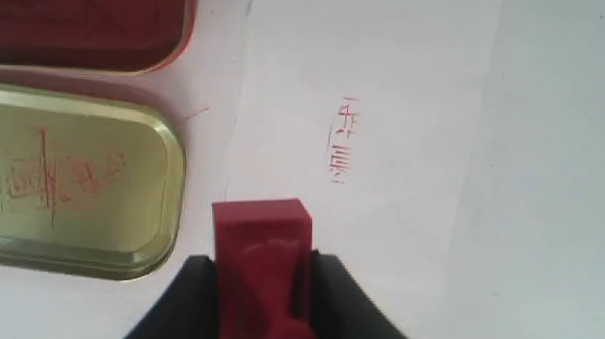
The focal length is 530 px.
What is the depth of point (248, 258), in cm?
10.9
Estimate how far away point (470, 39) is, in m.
0.23
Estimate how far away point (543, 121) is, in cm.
23.5
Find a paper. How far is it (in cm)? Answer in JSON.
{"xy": [367, 66], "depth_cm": 23.6}
